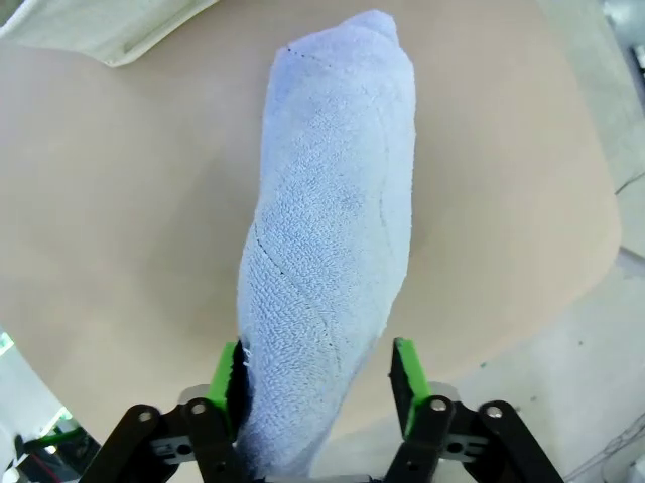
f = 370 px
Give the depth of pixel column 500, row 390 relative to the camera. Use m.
about 1.456 m
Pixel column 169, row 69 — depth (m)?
about 0.223 m
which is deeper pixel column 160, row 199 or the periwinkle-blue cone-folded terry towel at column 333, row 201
pixel column 160, row 199
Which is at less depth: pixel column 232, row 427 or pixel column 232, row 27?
pixel column 232, row 427
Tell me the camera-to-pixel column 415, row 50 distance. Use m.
about 0.221 m
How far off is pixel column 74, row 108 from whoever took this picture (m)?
about 0.226 m
